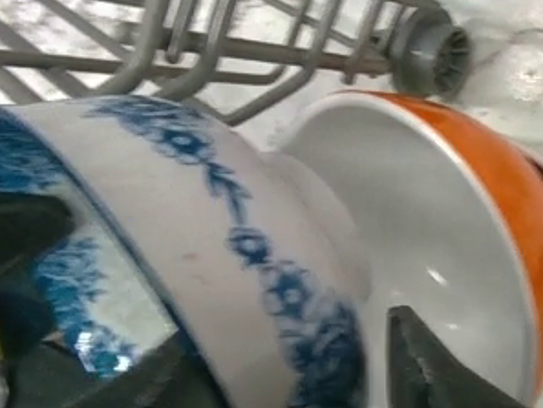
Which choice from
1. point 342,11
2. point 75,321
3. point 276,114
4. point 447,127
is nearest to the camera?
point 447,127

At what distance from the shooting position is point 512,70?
267 mm

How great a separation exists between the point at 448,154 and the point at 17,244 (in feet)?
0.379

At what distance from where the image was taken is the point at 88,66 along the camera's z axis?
0.231m

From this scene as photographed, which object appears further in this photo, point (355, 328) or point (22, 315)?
point (22, 315)

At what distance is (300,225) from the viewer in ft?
0.435

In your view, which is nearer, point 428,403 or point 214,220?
point 428,403

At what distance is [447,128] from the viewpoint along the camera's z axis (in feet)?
0.621

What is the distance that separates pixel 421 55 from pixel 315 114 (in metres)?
0.055

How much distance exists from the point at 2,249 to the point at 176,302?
0.314ft

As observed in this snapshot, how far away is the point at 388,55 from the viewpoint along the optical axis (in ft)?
0.863

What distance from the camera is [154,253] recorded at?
0.380 ft

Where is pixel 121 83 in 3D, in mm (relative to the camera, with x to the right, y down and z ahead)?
(-34, -28, 169)

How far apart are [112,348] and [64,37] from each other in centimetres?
29.5

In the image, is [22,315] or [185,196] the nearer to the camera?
[185,196]

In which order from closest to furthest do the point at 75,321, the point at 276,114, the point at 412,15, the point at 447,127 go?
the point at 447,127, the point at 75,321, the point at 412,15, the point at 276,114

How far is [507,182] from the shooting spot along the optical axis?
0.183 m

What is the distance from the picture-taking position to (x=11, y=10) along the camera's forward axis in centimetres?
49.6

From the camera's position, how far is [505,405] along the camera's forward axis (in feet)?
0.290

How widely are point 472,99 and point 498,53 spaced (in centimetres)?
2.0

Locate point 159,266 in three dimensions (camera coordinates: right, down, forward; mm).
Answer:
(-18, 10, 115)

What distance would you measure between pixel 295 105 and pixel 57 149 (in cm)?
21.8

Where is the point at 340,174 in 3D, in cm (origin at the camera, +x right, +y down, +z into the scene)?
(2.4, -1.0, 24.6)
